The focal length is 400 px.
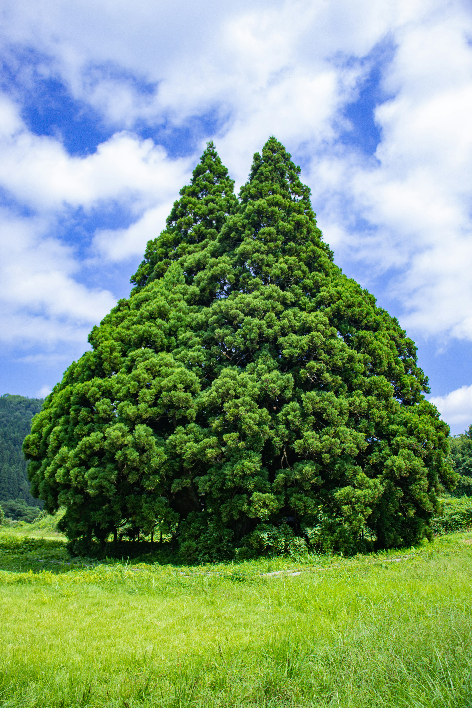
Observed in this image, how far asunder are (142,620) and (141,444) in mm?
5352

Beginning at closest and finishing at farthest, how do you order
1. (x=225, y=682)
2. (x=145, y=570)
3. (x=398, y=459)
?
(x=225, y=682) → (x=145, y=570) → (x=398, y=459)

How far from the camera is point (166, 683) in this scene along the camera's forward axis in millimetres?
2559

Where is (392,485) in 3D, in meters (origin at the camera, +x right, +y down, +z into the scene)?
(3.83, 3.22, 9.70)

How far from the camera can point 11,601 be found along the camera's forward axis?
5.41 m

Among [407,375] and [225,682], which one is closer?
[225,682]

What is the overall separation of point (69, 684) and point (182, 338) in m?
9.32

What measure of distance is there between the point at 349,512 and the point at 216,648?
248 inches

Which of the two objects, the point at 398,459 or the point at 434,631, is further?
the point at 398,459

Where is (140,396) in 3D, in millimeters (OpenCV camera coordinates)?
(-2422, 1063, 9992)

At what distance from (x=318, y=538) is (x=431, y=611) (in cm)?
610

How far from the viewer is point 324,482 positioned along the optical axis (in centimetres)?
990

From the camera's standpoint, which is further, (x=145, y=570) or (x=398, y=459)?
(x=398, y=459)

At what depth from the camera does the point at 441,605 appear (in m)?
3.62

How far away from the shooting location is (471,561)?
6871 millimetres

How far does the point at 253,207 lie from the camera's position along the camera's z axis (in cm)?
1245

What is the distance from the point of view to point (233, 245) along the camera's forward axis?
1339 cm

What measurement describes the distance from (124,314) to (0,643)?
31.9ft

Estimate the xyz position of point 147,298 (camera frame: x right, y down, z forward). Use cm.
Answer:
(-278, -173, 1242)

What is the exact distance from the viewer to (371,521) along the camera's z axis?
9.82 metres

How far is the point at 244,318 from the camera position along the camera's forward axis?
10891 millimetres

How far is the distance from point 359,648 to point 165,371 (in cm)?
822

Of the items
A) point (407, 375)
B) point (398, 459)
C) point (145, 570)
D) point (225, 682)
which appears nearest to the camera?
point (225, 682)
